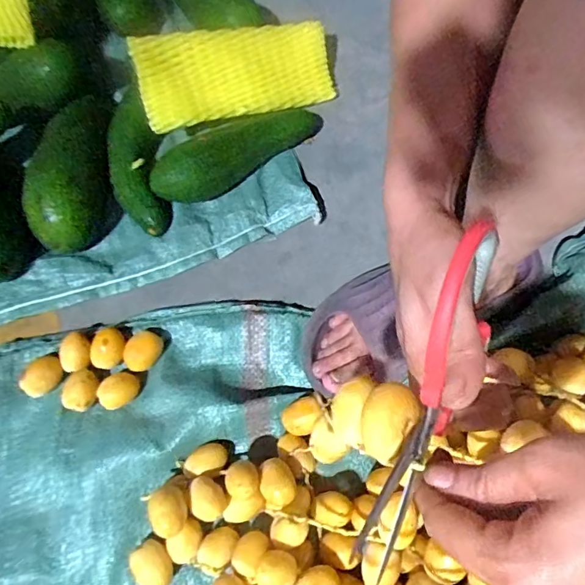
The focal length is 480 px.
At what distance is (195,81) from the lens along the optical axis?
524mm

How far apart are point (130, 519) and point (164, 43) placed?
0.466 m

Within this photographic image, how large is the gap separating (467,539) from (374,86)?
0.550 meters

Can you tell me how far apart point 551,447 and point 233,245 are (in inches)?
15.46

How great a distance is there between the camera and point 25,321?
494mm

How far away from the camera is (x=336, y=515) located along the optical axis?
40.6 centimetres

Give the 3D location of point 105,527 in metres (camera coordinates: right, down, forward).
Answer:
(-0.162, 0.204, 0.422)

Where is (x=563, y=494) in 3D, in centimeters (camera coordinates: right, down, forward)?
(10.0, 7.4, 17.8)

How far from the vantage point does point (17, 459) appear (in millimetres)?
444

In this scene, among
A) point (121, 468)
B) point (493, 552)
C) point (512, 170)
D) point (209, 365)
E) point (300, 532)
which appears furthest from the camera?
point (209, 365)

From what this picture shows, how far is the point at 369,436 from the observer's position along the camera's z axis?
0.863 ft

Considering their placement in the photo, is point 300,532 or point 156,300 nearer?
point 300,532

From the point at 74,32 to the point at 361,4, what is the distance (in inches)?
14.71

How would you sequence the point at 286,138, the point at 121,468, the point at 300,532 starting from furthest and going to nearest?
the point at 286,138 → the point at 121,468 → the point at 300,532

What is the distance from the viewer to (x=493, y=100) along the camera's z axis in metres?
0.274

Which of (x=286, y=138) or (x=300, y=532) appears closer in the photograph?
(x=300, y=532)

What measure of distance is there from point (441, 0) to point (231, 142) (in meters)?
0.279

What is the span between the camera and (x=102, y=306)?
1.662 feet

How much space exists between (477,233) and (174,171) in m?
0.351

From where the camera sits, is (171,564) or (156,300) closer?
(171,564)

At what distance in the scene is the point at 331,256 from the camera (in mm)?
532

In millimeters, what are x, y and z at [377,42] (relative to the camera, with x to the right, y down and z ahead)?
(110, -326, 631)

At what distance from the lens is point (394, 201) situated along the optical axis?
278 mm
